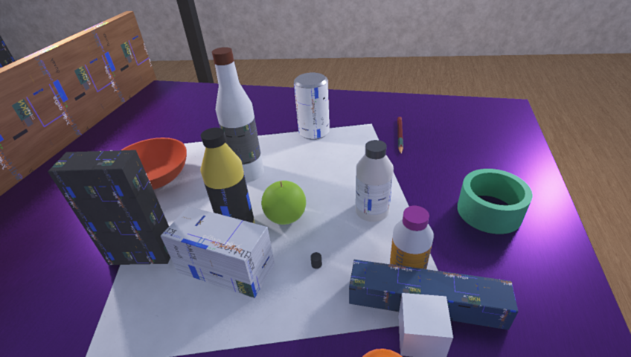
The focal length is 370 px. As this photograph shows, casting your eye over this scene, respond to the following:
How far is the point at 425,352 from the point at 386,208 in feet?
0.725

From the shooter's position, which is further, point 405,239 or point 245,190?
point 245,190

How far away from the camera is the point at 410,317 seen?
1.304ft

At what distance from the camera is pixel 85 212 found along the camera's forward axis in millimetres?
472

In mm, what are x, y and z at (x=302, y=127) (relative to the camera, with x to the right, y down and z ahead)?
(-27, -105, 760)

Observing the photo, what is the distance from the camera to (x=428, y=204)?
0.603m

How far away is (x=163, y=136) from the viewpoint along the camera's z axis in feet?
2.683

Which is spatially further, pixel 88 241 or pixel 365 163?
pixel 88 241

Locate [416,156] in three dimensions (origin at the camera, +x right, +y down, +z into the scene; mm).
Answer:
(193, -42, 707)

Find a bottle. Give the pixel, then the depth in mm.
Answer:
(412, 239), 438 mm

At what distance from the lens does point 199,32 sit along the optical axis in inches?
93.47

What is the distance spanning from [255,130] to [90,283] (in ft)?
1.096

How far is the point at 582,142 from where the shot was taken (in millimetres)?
2051

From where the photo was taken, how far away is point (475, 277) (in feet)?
1.451

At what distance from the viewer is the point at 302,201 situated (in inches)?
22.01

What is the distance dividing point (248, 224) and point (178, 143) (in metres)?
0.317

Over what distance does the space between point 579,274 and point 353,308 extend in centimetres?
30.1

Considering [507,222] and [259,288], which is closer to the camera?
[259,288]
